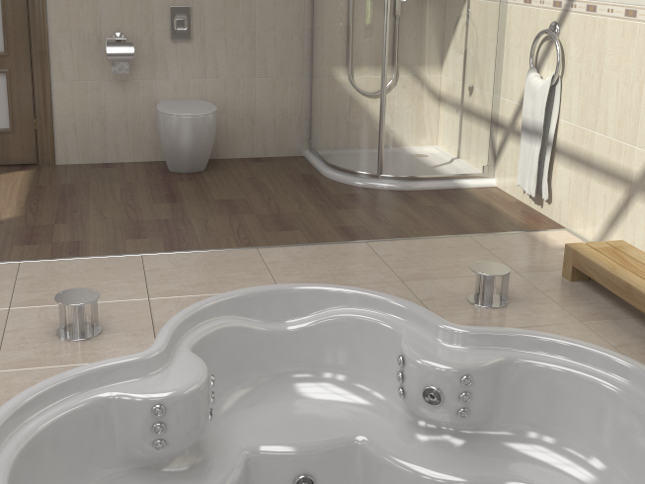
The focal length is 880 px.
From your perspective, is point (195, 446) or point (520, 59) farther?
point (520, 59)

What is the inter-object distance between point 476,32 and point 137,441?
2.95m

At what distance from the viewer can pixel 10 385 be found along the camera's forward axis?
2.62 meters

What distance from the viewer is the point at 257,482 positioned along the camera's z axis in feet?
10.1

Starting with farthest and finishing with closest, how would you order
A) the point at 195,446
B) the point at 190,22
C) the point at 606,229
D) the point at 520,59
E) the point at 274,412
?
the point at 190,22 > the point at 520,59 > the point at 606,229 > the point at 274,412 > the point at 195,446

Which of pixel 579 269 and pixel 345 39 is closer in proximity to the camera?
pixel 579 269

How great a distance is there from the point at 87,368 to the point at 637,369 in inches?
67.4

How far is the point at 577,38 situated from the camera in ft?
13.2

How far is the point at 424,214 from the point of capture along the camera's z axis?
4395 mm

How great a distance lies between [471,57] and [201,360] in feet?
8.38

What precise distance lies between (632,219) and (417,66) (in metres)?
1.49

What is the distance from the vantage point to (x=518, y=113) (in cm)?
463

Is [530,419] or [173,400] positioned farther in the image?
[530,419]

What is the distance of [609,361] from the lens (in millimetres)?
2893

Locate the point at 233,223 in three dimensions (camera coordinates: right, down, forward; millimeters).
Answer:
(-425, -88, 4181)

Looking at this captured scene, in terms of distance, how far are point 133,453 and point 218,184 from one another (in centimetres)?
232

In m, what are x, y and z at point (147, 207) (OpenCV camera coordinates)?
(-0.88, -0.17, 4.39)

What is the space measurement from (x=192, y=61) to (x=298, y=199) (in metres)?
1.23

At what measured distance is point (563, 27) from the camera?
4.12 metres

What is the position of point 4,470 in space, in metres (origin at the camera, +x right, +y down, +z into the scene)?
(-0.83, 0.59, 2.30)

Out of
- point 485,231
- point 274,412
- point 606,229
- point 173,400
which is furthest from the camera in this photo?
point 485,231

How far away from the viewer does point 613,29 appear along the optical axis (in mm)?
3734

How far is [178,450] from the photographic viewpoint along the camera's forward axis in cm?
279
